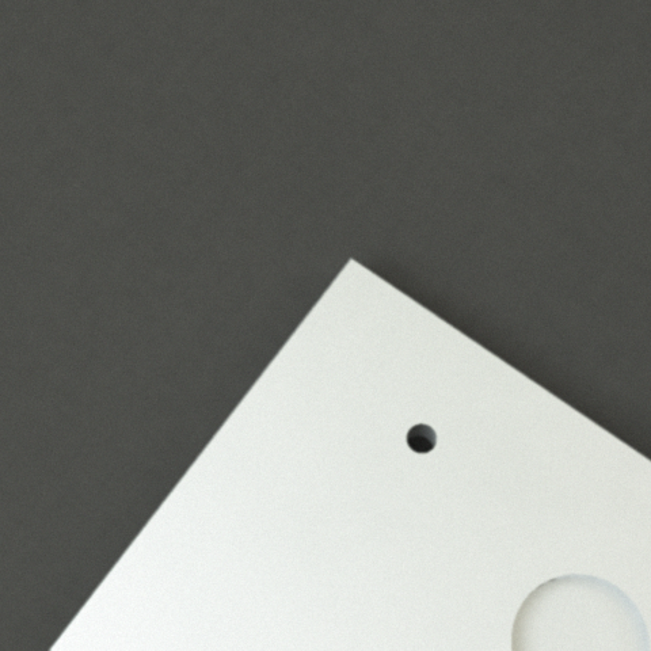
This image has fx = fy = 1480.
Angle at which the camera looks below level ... 72°
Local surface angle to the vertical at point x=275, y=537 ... 90°
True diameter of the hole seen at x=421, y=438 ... 0.7 cm
